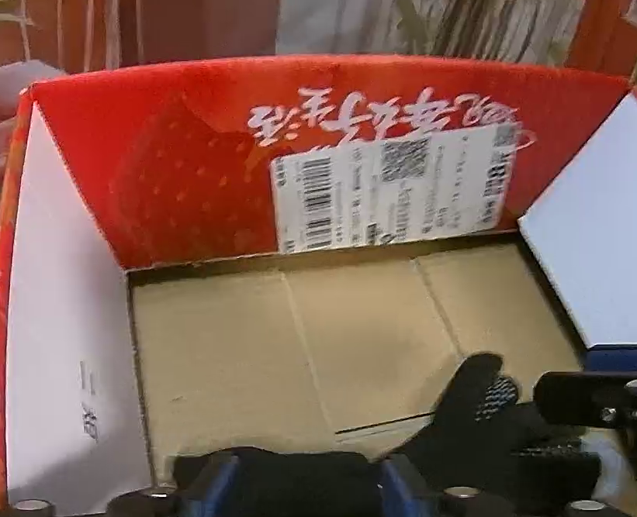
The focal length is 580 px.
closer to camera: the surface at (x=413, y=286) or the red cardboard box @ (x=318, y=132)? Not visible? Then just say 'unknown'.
The red cardboard box @ (x=318, y=132)
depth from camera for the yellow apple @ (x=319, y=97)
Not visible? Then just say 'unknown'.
unknown
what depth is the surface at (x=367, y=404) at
Approx. 10.1 inches
